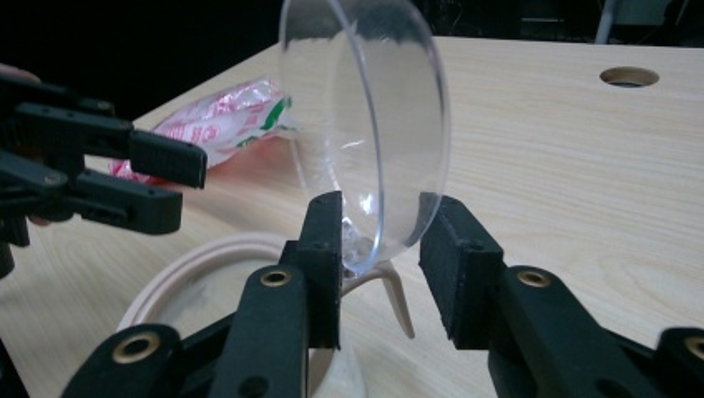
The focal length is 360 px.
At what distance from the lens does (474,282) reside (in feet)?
0.245

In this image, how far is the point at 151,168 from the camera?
19.2 cm

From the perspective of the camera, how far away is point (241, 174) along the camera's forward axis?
36.0 centimetres

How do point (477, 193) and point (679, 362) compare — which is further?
point (477, 193)

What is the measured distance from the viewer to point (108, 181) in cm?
15.0

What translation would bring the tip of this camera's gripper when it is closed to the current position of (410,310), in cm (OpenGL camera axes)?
(2.7, -6.1, -10.4)

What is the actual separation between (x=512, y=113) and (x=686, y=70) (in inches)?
7.19

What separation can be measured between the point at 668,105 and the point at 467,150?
18.5 cm

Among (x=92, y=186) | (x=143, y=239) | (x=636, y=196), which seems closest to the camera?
(x=92, y=186)

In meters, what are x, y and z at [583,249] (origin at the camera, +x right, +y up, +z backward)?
(0.147, -0.032, -0.227)

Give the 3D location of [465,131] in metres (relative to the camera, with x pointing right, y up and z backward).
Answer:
(0.110, 0.064, -0.347)

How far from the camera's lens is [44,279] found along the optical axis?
29.8 centimetres

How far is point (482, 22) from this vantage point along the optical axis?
1.810 meters

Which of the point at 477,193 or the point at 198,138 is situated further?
the point at 198,138

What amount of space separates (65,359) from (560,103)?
458 mm

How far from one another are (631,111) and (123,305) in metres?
0.453

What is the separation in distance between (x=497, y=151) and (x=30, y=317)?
1.293 feet

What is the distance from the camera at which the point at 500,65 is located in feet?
1.449

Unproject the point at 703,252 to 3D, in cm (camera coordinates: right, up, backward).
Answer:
(20.7, -3.2, -21.1)

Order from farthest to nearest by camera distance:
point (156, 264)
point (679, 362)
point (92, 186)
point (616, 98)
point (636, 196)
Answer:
point (616, 98) > point (156, 264) > point (636, 196) > point (92, 186) > point (679, 362)

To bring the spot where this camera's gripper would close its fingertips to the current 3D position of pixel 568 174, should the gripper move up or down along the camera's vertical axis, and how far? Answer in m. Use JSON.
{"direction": "up", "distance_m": 0.025}

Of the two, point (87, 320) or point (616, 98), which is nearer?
point (87, 320)

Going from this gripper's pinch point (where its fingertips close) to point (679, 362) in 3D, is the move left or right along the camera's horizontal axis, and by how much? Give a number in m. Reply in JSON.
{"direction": "right", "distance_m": 0.041}

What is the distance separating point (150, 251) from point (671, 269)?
0.366 m

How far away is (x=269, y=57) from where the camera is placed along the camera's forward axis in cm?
62.0

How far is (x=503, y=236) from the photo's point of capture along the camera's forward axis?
0.246m

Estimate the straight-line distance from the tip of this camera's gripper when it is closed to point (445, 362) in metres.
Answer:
0.120
